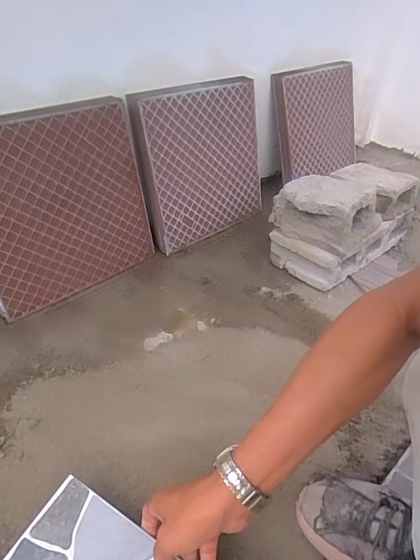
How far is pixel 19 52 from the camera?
66.2 cm

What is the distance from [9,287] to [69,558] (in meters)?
0.540

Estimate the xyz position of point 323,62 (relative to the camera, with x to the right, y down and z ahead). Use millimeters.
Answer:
(343, -658, 1147)

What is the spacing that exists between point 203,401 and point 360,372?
30.5cm

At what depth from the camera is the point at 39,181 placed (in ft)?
2.511

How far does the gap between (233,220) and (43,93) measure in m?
0.574

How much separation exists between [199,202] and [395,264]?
0.539 metres

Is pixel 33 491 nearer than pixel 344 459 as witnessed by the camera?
Yes

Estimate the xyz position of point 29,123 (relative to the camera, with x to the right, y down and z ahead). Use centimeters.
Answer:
(-34.1, -29.6, 71.9)

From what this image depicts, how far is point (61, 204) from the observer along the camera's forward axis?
810 millimetres

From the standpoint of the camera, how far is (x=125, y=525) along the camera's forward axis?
1.435 feet

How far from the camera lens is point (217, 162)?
100.0cm

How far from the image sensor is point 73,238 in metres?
0.852

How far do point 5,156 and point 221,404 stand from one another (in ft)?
1.962

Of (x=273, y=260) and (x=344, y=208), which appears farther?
(x=273, y=260)

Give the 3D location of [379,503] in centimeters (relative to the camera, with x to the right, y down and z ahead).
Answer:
(21.3, 28.2, 47.9)

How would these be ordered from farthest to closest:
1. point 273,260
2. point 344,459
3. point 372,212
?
point 273,260, point 372,212, point 344,459

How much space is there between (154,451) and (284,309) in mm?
441

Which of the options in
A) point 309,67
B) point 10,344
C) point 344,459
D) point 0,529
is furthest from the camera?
point 309,67

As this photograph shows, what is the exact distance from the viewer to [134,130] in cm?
84.5

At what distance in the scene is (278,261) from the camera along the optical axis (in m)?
0.978

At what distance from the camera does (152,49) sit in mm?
868
